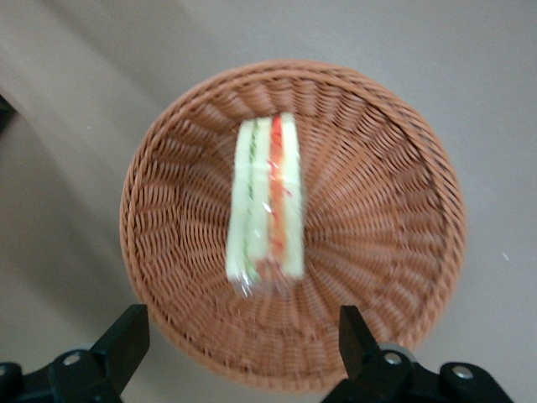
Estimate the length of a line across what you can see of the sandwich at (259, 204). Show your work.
True size ≈ 5.2 cm
Edges: (231, 205), (303, 204)
Size in pixels = √((303 − 231)² + (205 − 204)²) = 72 px
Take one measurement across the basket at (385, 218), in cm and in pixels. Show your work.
True size ≈ 28.7 cm
Edges: (139, 297), (442, 149)
Size in pixels = √((442 − 139)² + (297 − 149)²) = 337 px
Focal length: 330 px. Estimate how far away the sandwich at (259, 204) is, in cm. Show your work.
Distance from the camera = focal length × true size ÷ size in pixels = 330 × 5.2 ÷ 72 = 23.8 cm
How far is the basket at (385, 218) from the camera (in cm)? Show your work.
Distance from the camera = focal length × true size ÷ size in pixels = 330 × 28.7 ÷ 337 = 28.1 cm
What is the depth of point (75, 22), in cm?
31.4
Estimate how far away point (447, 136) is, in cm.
29.6
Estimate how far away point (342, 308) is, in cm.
13.9
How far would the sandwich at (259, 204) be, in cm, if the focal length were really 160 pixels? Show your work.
Distance from the camera = focal length × true size ÷ size in pixels = 160 × 5.2 ÷ 72 = 11.6 cm
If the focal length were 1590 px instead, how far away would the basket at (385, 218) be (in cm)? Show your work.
Distance from the camera = focal length × true size ÷ size in pixels = 1590 × 28.7 ÷ 337 = 135.4 cm
